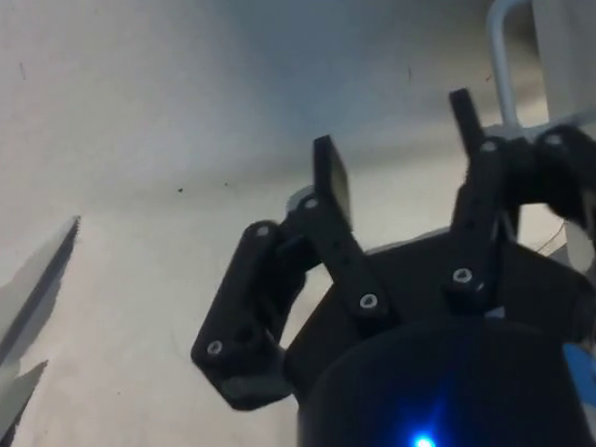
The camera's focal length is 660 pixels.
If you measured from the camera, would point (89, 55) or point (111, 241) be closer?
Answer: Point (89, 55)
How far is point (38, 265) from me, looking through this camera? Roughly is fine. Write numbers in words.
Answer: Forty-five centimetres
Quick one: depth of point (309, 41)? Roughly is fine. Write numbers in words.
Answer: Forty-five centimetres
